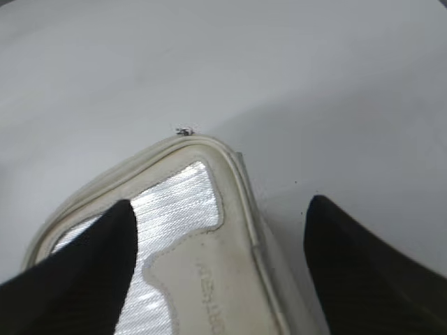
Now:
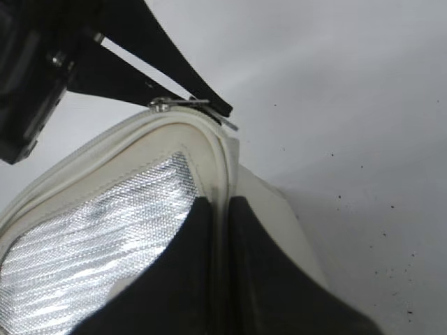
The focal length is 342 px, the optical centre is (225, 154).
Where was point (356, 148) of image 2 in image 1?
[313, 175]
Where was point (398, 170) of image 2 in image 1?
[343, 192]
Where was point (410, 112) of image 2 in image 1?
[350, 150]
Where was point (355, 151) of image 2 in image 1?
[312, 177]
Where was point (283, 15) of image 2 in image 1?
[258, 73]
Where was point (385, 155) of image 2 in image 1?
[334, 181]
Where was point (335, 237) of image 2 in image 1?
[298, 243]
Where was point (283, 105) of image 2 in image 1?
[258, 141]
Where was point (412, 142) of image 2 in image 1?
[352, 172]
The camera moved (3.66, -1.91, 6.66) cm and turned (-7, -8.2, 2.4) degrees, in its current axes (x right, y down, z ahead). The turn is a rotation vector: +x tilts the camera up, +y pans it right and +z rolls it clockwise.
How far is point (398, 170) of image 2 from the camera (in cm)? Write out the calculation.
Same point in image 1: (343, 192)
Lens distortion: small
Without the rotation = (343, 192) rotated by (7, 8.2, -2.4) degrees = (401, 145)
Shift in y = 145 - 170 = -25 px
Pixels from centre = 145 - 154 = -9 px
Depth = (focal length × move down - pixels from centre × move ahead) / shift = (342 × (-1.91) - (-9) × 6.66) / (-25) = (-653.22 - (-59.94)) / (-25) = -593.28 / (-25) = 23.7 cm
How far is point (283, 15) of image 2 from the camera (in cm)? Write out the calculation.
Same point in image 1: (258, 73)
Lens distortion: small
Without the rotation = (258, 73) rotated by (7, 8.2, -2.4) degrees = (306, 22)
Shift in x = 306 - 283 = 23 px
Pixels from centre = 306 - 225 = 81 px
Depth = (focal length × move right - pixels from centre × move ahead) / shift = (342 × 3.66 - 81 × 6.66) / 23 = (1251.72 - 539.46) / 23 = 712.26 / 23 = 31.0 cm
